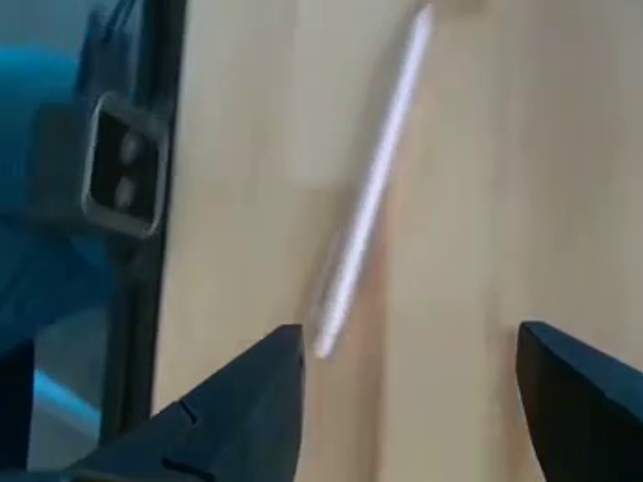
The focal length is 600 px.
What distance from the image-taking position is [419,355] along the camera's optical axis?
227 millimetres

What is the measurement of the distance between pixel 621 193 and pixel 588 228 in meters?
0.018

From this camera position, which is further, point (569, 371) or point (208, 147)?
point (208, 147)

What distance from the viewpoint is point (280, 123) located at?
0.256 meters

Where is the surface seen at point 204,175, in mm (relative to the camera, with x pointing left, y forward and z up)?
(49, 260, 28)

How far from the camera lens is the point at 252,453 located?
0.237ft

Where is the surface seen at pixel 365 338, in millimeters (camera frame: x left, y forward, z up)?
(-18, 233, -38)

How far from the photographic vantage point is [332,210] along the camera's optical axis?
244 mm

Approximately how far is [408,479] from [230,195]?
0.436 ft

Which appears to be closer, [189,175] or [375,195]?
[375,195]

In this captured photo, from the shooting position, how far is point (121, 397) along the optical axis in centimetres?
25.2

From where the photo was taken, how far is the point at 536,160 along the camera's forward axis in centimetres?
22.8

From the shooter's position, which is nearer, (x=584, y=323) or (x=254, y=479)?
(x=254, y=479)

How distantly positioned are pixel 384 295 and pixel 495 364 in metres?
0.049

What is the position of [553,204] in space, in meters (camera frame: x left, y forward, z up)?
(-0.088, 0.223, 0.014)

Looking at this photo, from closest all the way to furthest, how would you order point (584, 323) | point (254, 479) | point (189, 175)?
point (254, 479), point (584, 323), point (189, 175)

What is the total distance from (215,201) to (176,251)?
1.05 inches

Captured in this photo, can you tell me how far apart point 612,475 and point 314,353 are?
169 millimetres

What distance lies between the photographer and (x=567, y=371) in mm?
82

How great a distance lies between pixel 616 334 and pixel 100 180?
0.192 metres

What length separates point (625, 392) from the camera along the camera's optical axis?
0.073m

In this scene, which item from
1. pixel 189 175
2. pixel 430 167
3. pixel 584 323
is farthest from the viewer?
pixel 189 175

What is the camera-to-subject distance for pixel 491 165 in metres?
0.232
